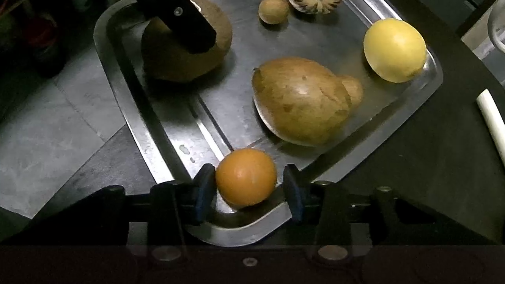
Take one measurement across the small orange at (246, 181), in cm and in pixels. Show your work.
True span: about 3.3 cm
Edge pixels: (241, 148), (251, 205)
Span in the image = sqrt((251 - 241)^2 + (205 - 148)^2) = 58 px
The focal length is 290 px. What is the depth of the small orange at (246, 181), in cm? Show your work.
Depth = focal length * true span / span in the image = 290 * 3.3 / 58 = 16.5 cm
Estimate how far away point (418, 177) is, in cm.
21.3
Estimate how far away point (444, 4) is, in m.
0.839
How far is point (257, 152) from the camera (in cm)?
16.1
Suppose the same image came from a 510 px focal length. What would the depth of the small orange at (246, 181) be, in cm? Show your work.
Depth = focal length * true span / span in the image = 510 * 3.3 / 58 = 29.0 cm
